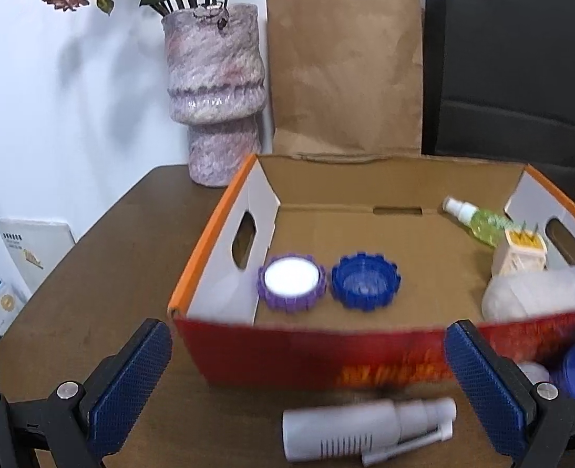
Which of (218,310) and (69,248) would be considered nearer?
(218,310)

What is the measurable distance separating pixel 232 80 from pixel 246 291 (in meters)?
0.249

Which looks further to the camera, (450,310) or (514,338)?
(450,310)

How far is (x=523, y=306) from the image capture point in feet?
0.559

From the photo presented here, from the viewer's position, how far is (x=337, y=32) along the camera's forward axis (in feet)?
1.131

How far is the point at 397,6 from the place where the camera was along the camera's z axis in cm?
31.1

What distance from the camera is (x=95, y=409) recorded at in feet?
0.190

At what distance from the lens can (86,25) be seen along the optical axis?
41.0 cm

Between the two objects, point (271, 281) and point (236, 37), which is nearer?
point (271, 281)

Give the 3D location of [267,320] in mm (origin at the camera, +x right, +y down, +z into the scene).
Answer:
(-15, 64, 235)

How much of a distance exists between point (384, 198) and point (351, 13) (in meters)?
0.235

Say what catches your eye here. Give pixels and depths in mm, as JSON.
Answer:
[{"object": "purple ridged cap", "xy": [291, 280], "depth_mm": 242}, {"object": "blue ridged cap", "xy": [366, 280], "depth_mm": 245}, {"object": "brown wooden table", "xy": [62, 291], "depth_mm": 268}, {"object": "smooth white plastic spray bottle", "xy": [367, 428], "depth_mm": 139}]

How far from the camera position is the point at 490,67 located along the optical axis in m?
0.288

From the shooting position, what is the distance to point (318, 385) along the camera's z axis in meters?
0.180

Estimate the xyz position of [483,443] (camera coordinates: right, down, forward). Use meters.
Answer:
(0.115, 0.127, 0.137)

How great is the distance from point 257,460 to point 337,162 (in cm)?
28.1

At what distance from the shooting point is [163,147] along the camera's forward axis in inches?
20.79

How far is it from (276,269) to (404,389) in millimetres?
130
